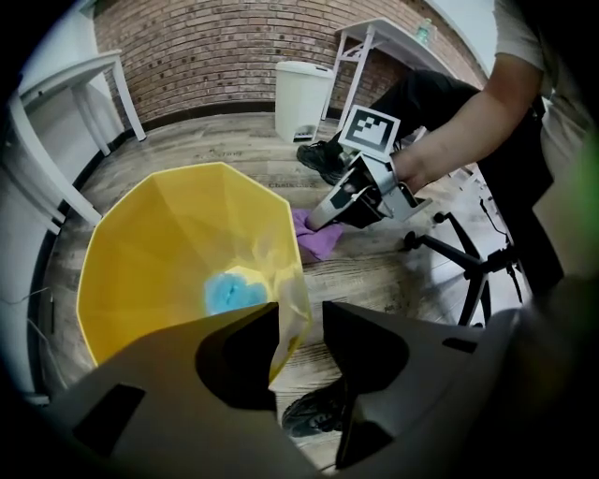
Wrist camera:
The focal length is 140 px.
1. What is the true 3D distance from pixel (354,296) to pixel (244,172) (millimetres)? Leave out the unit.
604
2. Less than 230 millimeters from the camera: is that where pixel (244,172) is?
no
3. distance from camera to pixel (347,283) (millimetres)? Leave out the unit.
383
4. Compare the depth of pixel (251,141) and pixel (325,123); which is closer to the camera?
pixel (251,141)
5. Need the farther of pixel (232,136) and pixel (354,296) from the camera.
pixel (232,136)
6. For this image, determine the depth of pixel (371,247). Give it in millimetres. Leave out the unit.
454
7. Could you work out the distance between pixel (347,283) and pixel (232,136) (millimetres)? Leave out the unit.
949
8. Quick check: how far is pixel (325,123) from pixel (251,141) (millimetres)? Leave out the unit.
663
